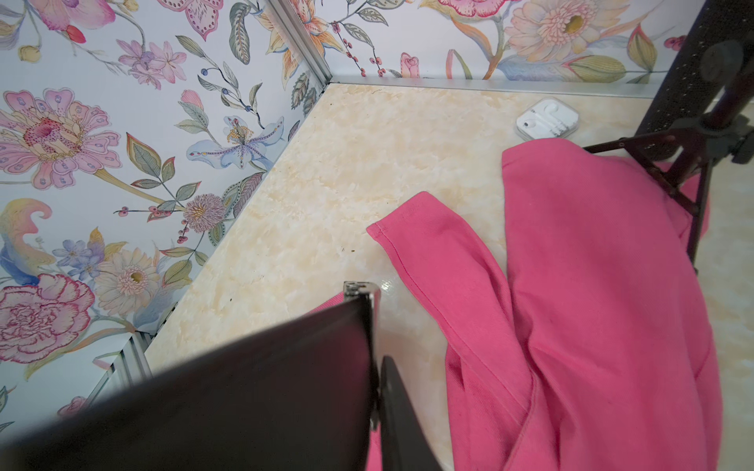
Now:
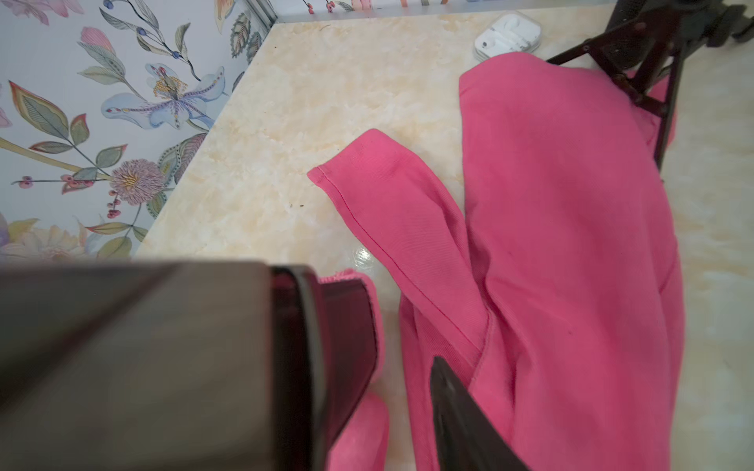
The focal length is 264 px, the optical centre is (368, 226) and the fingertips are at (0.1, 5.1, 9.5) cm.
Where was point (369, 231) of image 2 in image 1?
[420, 286]
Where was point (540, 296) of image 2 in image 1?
[581, 365]
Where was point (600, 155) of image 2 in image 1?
[635, 243]
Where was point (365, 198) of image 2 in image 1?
[416, 255]
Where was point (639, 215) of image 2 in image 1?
[673, 302]
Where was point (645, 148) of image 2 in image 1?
[678, 240]
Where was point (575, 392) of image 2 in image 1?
[616, 460]
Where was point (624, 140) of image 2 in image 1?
[657, 230]
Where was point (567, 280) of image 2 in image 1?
[606, 353]
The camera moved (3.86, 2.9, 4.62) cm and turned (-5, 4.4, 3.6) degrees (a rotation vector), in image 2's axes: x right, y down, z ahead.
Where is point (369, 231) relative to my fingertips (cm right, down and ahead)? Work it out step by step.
Match in image 1: (420, 286)
Lens distortion: small
With the camera's turn undone = (420, 286) rotated by (5, -4.4, -3.6) degrees = (401, 259)
Shift in x = 401 - 369 = 32 px
Pixels from centre = 401 - 368 = 33 px
Depth = (focal length × move right - pixels from centre × move ahead) / shift = (264 × 3.86 - 33 × 4.62) / 32 = (1019.04 - 152.46) / 32 = 866.58 / 32 = 27.1 cm
Right of the camera = (x - centre x) × depth / focal length = (369 - 368) × 27.1 / 264 = 0.1 cm
Down from the camera = (y - centre y) × depth / focal length = (231 - 226) × 27.1 / 264 = 0.5 cm
Offset = (right, down, depth) - fingertips = (0.1, 0.5, 27.1) - (0.1, 5.1, 9.5) = (0.0, -4.6, 17.6) cm
Between the fingers? no
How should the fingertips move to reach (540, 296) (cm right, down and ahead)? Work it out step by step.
Match in image 1: (581, 365)
Lens distortion: small, but non-square pixels can throw off triangulation
Depth by eye ≈ 20.7 cm
Right of the camera ≈ 13.5 cm
Down from the camera ≈ 5.2 cm
Offset = (right, down, depth) - fingertips = (13.5, 5.2, 20.7) - (0.1, 5.1, 9.5) = (13.4, 0.1, 11.2) cm
Between the fingers? no
